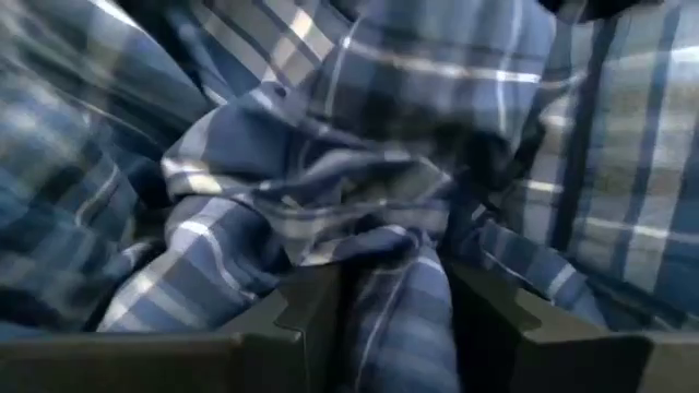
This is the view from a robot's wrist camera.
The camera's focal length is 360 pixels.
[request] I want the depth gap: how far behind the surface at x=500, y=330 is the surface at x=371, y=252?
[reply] By about 22 millimeters.
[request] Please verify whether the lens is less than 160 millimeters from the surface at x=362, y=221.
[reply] Yep.
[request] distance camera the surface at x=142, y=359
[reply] That's 35 millimeters.
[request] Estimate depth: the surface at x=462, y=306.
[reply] 82 millimeters, roughly.
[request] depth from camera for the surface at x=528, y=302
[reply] It's about 68 millimeters away.
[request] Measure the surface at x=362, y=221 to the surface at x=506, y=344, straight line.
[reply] That's roughly 43 millimeters.
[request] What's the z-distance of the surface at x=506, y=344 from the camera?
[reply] Roughly 64 millimeters from the viewpoint.
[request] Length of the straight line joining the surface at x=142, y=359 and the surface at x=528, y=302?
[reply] 64 millimeters or so.
